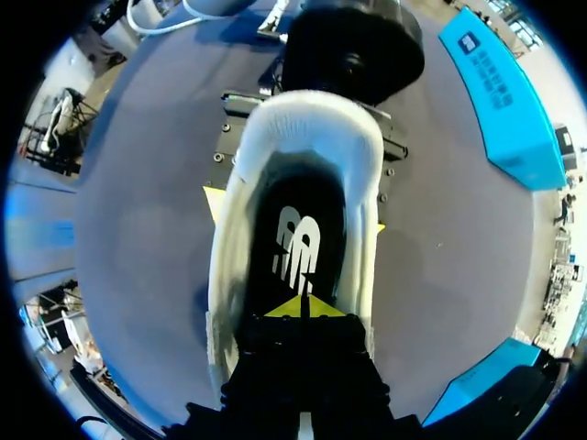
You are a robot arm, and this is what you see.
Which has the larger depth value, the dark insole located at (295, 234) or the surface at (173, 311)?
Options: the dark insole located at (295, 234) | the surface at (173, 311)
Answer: the surface at (173, 311)
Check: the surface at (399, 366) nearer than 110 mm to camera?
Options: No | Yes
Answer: No
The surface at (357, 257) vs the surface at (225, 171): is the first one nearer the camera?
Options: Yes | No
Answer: Yes
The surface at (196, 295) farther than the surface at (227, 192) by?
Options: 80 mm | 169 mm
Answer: 80 mm
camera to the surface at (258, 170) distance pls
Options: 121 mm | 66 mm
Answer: 66 mm
